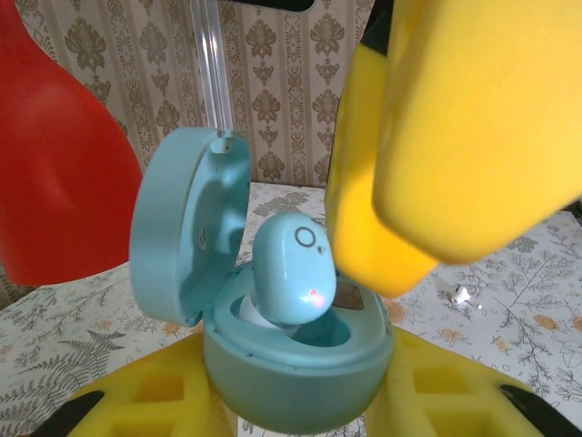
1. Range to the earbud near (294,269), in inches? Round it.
3 in
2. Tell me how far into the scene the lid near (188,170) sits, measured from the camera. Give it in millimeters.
75 mm
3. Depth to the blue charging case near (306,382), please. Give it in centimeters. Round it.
6 cm
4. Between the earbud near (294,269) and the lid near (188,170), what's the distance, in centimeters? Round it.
3 cm
